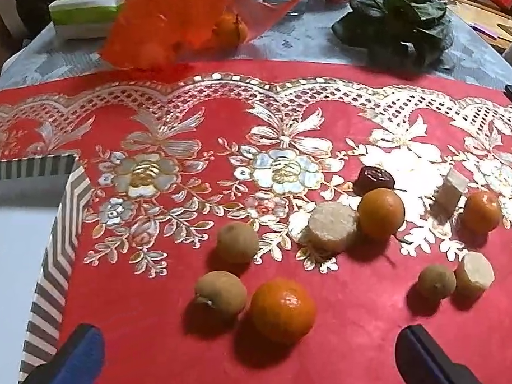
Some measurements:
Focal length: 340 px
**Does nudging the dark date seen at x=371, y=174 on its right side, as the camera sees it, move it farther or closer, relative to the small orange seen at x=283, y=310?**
closer

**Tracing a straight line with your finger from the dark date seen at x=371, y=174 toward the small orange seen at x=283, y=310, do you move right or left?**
left

